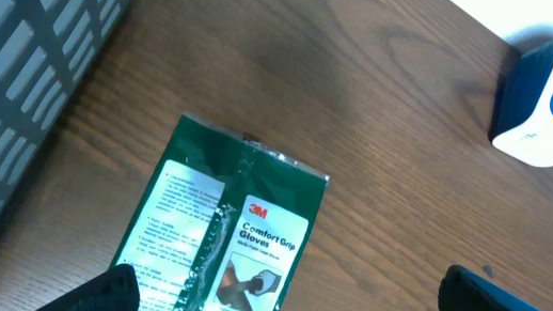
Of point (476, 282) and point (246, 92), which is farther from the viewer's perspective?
point (246, 92)

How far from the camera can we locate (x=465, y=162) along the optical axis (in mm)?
374

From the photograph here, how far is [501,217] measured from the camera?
14.74 inches

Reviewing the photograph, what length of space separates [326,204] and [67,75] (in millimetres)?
220

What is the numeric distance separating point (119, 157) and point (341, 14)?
257 millimetres

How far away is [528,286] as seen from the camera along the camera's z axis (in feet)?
1.21

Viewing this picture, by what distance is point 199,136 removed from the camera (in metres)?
0.29

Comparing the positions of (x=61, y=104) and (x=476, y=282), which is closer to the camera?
(x=476, y=282)

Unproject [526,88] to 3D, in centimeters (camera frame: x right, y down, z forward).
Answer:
(27.0, -7.2, 36.3)

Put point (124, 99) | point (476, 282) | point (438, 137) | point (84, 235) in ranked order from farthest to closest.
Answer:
point (438, 137) → point (124, 99) → point (84, 235) → point (476, 282)

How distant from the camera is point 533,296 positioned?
0.37 metres

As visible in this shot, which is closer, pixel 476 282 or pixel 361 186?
pixel 476 282

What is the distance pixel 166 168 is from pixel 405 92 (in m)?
0.25

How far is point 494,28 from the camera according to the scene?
0.42 m

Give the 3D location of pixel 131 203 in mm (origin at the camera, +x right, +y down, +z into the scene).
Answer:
(-110, 37, 267)

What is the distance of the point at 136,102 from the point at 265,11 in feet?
0.49

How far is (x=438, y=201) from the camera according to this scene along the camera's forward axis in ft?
1.16

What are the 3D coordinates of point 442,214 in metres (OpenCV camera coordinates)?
(0.172, 0.061, 0.351)

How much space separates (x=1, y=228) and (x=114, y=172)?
0.261 ft

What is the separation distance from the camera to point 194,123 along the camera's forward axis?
11.53 inches

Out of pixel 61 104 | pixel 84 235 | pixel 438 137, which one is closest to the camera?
pixel 61 104

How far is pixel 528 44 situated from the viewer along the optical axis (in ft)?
1.39

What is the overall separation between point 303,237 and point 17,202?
21.4cm
